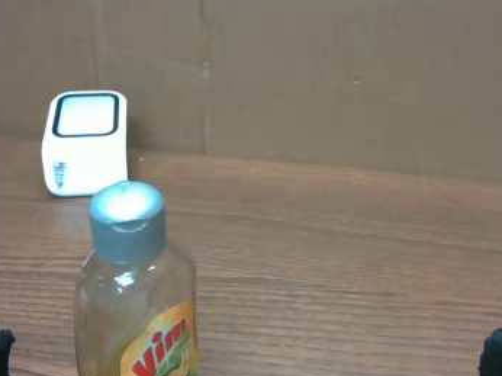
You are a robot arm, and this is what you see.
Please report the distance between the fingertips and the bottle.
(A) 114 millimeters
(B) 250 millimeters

A

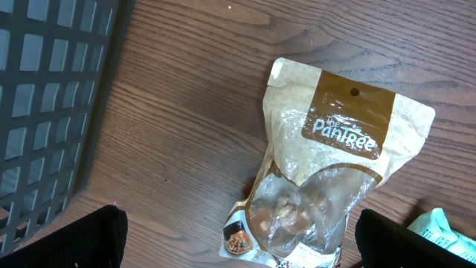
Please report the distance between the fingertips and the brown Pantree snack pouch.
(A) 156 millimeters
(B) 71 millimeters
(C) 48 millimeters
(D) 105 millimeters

A

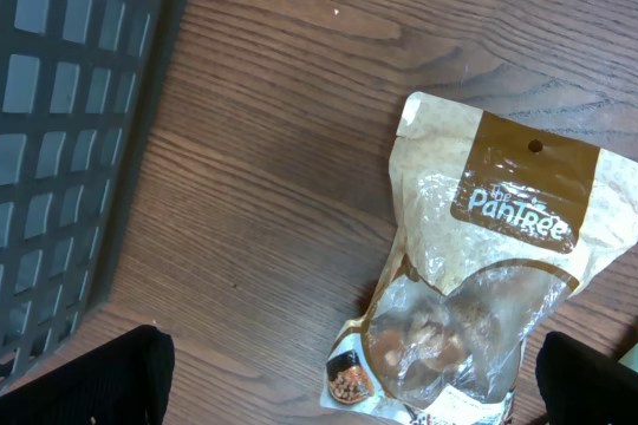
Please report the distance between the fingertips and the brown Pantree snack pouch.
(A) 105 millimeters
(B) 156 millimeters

B

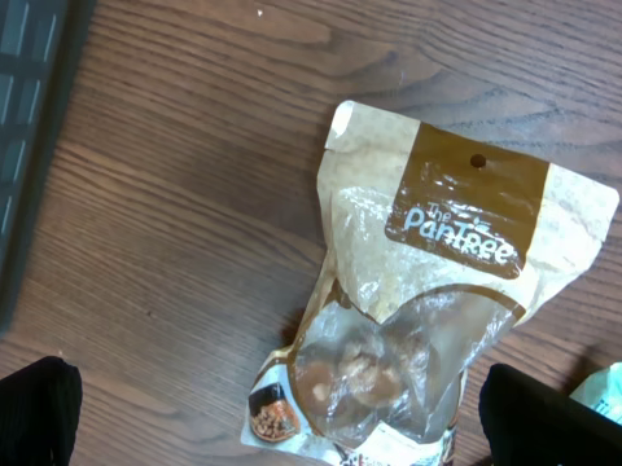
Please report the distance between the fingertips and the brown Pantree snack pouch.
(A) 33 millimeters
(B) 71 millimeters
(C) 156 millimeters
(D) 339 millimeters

C

